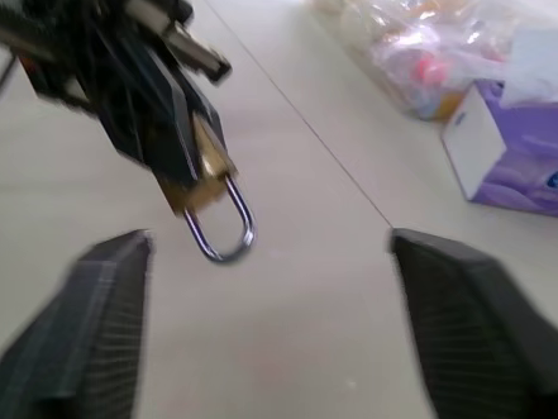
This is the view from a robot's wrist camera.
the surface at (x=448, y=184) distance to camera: 46 cm
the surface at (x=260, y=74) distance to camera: 51 cm
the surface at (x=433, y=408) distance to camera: 8 cm
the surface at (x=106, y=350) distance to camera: 7 cm
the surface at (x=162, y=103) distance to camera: 14 cm
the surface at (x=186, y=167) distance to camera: 14 cm
